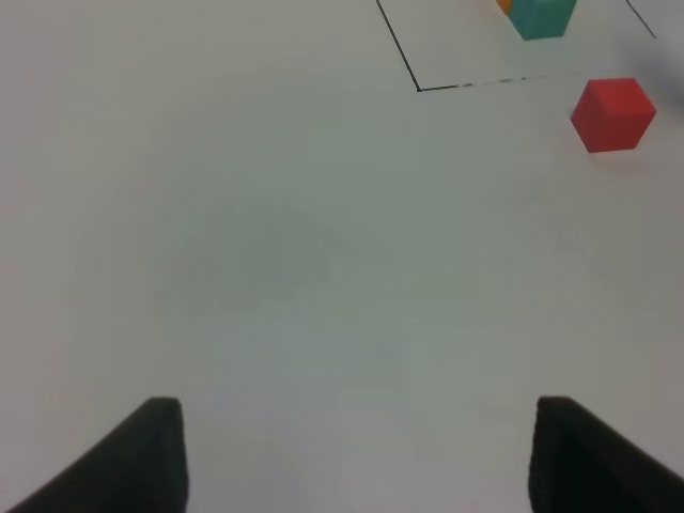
How much jaw opening does the red block require, in m? Answer: approx. 0.060 m
Determine whether the red block or the teal cube is closer to the camera. Answer: the red block
